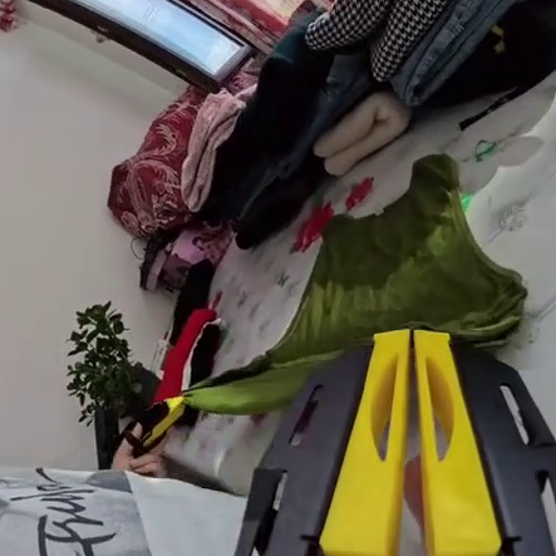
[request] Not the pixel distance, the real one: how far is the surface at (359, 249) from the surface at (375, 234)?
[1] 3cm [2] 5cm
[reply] [1] 3cm
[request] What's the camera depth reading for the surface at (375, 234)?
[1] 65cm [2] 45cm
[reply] [2] 45cm
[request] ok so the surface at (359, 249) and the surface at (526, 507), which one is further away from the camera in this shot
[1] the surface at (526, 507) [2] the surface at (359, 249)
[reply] [2] the surface at (359, 249)
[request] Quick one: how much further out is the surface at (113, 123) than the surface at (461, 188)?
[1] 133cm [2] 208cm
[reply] [1] 133cm
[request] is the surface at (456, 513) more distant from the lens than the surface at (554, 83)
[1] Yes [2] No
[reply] [2] No
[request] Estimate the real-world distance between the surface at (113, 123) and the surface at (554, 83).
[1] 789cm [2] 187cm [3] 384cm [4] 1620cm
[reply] [2] 187cm
